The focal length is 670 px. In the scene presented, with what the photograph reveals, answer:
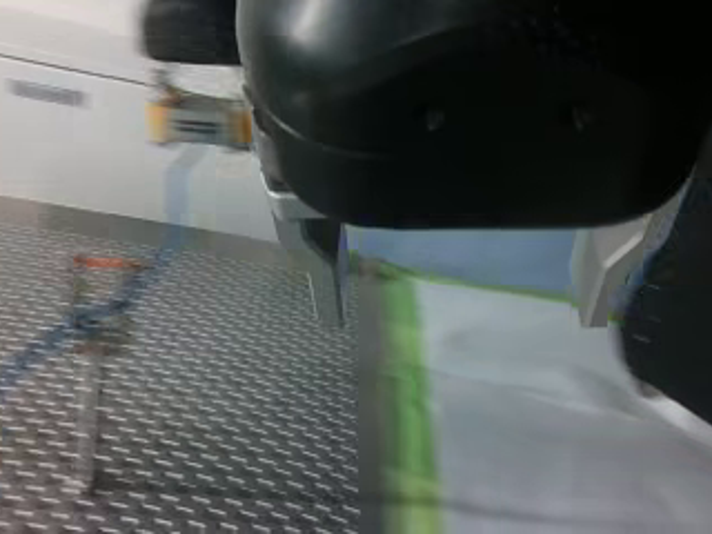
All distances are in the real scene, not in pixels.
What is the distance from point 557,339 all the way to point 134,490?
0.50m

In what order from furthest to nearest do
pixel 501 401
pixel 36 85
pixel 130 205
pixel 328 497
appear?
pixel 130 205 > pixel 36 85 > pixel 501 401 > pixel 328 497

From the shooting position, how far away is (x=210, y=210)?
1253 millimetres

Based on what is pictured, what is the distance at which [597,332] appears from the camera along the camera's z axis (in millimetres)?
805

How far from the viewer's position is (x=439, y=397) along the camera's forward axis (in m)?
0.61

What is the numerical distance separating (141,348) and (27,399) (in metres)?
0.10

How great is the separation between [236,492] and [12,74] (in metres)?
0.95

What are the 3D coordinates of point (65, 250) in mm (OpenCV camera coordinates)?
(-286, -16, 697)

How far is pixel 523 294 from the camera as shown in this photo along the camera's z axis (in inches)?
33.27

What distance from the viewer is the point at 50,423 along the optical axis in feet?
1.59

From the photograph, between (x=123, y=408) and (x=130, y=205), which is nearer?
(x=123, y=408)

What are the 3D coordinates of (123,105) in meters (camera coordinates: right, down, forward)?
(-0.385, -0.268, 1.176)

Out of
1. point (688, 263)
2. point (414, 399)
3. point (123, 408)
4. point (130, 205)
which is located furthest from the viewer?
point (130, 205)

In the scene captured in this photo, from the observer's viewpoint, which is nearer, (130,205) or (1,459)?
(1,459)

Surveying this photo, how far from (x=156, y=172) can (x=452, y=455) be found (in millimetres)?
864

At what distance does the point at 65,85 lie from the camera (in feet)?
3.80

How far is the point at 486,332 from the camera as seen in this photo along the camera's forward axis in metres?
0.73

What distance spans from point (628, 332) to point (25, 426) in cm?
60.8

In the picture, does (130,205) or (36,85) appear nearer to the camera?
(36,85)

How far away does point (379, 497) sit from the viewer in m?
0.48

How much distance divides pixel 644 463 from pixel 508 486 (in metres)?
0.16

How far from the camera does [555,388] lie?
2.239 feet

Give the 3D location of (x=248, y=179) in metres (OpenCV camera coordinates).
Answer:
(-0.192, -0.157, 1.235)
